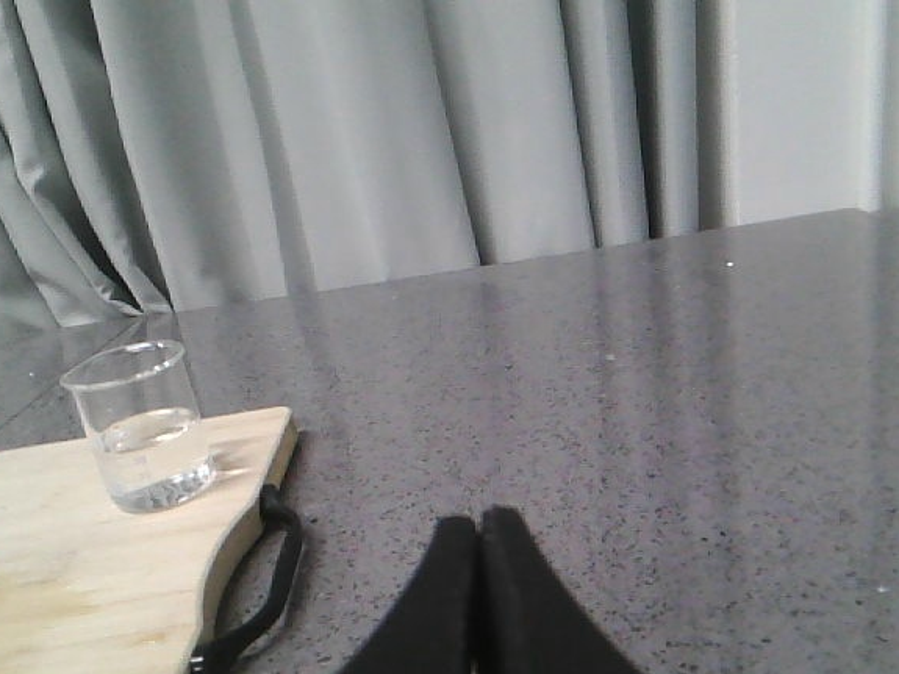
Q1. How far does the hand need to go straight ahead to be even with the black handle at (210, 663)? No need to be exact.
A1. ~9 centimeters

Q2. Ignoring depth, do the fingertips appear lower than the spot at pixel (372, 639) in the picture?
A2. no

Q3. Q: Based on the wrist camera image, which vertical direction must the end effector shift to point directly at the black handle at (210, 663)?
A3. down

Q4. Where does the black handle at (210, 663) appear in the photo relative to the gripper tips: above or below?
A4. below

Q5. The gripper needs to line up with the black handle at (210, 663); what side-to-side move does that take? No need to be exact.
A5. left 8 centimeters

